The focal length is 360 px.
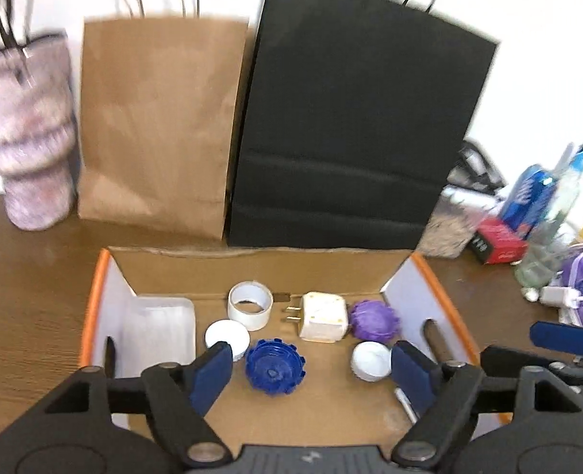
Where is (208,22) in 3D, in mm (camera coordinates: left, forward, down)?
(90, 323, -227)

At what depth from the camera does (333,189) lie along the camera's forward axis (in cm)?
40.8

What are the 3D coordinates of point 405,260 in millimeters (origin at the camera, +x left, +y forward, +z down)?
(-131, 397, 26)

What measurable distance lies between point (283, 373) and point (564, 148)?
2.070 ft

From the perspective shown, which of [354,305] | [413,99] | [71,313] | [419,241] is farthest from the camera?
[419,241]

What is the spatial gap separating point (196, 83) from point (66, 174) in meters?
0.22

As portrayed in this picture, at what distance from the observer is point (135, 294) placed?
33.8 cm

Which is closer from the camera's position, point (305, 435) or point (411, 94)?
point (305, 435)

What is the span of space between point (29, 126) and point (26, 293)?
7.23 inches

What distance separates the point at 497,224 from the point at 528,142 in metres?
0.16

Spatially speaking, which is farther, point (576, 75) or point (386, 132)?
point (576, 75)

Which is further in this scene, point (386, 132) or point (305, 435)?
point (386, 132)

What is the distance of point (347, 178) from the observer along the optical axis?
0.40m

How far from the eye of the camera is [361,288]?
414 mm

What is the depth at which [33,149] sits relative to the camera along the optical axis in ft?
1.06

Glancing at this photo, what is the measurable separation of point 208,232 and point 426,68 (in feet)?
1.04

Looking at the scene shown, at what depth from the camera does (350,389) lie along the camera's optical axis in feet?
1.03

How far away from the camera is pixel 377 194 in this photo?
41.7cm

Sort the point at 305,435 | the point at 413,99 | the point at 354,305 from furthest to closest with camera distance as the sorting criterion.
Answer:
the point at 354,305 → the point at 413,99 → the point at 305,435

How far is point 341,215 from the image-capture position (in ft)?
1.41

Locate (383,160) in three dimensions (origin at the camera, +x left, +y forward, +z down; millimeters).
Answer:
(-103, 389, -88)

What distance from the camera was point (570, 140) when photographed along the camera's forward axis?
501 mm

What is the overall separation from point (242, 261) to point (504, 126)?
46.3 centimetres
